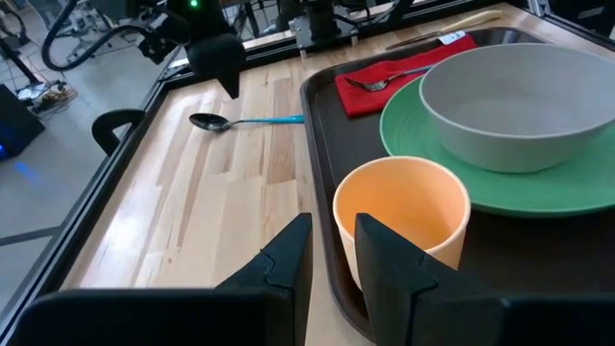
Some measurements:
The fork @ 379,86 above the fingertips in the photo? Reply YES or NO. YES.
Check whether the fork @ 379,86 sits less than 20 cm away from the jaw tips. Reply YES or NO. NO.
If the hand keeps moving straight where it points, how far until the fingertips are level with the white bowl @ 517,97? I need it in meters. About 0.275 m.
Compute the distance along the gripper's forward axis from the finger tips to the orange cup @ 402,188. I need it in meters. 0.132 m forward.
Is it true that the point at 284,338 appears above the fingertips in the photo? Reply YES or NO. NO.
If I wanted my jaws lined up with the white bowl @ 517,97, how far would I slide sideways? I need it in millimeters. 231 mm to the right or so.
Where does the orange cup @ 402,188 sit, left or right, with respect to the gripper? Right, no doubt.
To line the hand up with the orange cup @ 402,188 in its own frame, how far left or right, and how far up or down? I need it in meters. You'd move 0.062 m to the right and 0.038 m down.
